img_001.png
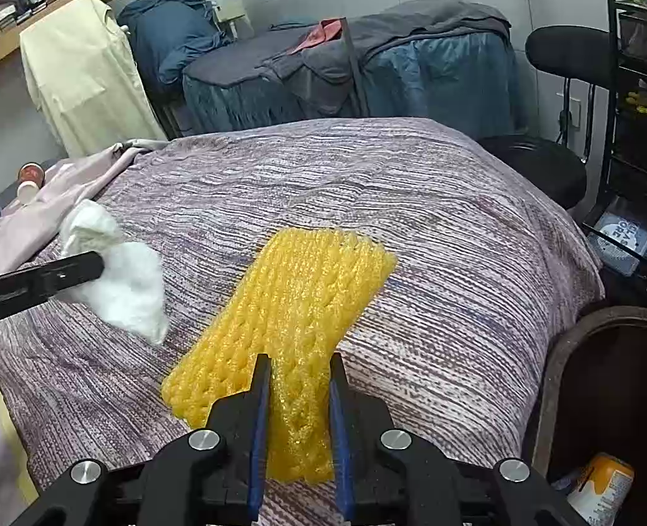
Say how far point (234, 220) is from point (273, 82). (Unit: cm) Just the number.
63.6
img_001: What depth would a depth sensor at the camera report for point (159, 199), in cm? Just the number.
44.6
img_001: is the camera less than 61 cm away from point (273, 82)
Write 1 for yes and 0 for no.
0
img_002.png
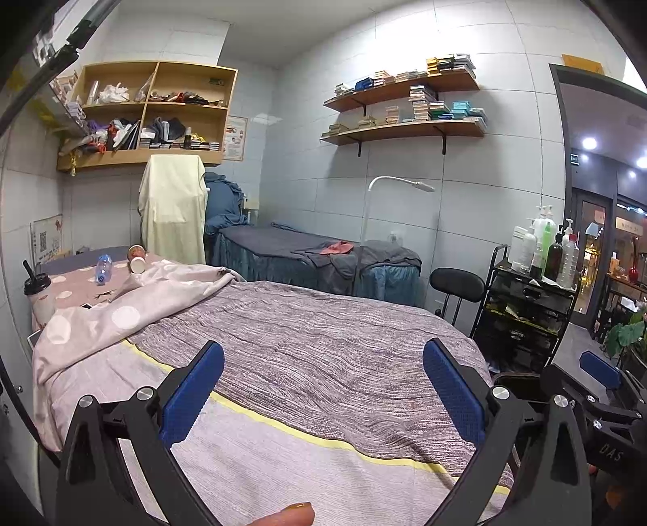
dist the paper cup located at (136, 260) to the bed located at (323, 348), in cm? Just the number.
81.9
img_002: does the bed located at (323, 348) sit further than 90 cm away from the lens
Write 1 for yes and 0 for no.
0
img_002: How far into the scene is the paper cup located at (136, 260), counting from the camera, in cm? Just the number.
75.9
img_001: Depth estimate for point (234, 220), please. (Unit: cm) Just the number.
32.7
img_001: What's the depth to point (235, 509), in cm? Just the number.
6.1
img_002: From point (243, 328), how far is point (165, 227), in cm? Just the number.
124.8
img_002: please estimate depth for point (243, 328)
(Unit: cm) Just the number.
48.3
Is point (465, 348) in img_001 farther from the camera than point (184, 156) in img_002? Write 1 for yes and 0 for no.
0
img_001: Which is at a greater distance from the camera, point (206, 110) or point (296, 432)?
point (206, 110)
